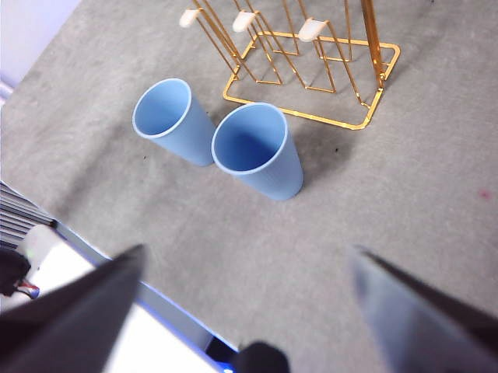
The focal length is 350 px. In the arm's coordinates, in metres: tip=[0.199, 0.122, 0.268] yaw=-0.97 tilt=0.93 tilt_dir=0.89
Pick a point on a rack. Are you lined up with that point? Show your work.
Rack: at (311, 70)
Going straight down, the gripper lands at: (347, 331)
Error right in the image: about -0.007 m
Error up in the image: about 0.338 m
Image right, in the arm's axes = (cos(yaw), sin(yaw)) = (cos(-0.97), sin(-0.97)) = (0.565, -0.825)
Image up, in the arm's axes = (-sin(yaw), cos(yaw)) = (0.825, 0.565)
Move = error right * image right + error up * image up = -0.007 * (0.565, -0.825) + 0.338 * (0.825, 0.565) = (0.275, 0.197) m
Target = tip + move = (0.199, 0.122) + (0.275, 0.197) = (0.474, 0.319) m
Distance to move = sqrt(0.275^2 + 0.197^2) = 0.338 m
Lined up (within 0.02 m)? 0.338 >= 0.02, so no
